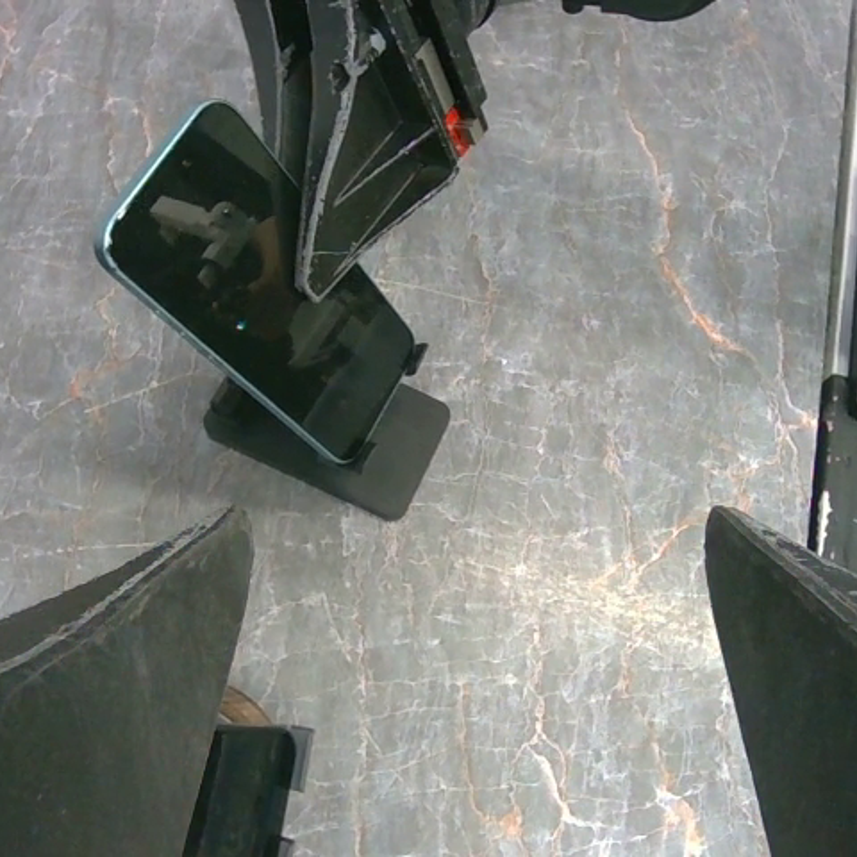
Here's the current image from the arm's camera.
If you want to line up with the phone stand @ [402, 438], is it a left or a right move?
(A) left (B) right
(A)
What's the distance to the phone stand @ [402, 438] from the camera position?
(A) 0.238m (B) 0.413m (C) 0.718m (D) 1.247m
(B)
